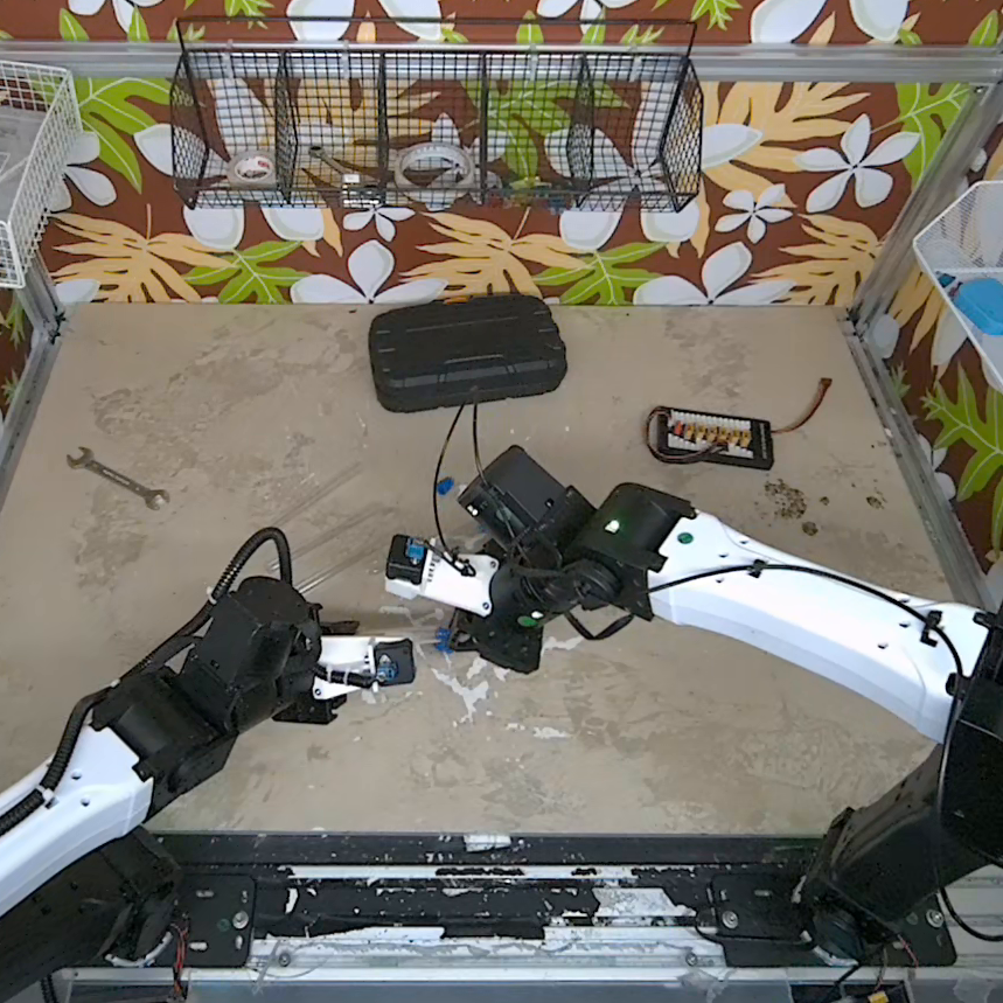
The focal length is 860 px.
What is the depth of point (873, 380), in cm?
120.3
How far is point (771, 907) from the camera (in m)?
0.758
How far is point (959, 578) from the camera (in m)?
0.997
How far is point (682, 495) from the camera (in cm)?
104.0
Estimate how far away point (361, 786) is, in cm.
83.6
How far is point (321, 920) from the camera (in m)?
0.757
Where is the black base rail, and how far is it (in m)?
(459, 903), 0.770 m
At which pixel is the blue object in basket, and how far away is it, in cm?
(995, 308), 87.2 cm
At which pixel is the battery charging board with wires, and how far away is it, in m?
(676, 432), 1.079 m
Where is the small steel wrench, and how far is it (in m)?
(85, 459), 1.074 m
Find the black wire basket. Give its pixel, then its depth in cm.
(329, 115), 101.8 cm
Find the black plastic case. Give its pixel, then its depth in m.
(452, 350), 1.102 m
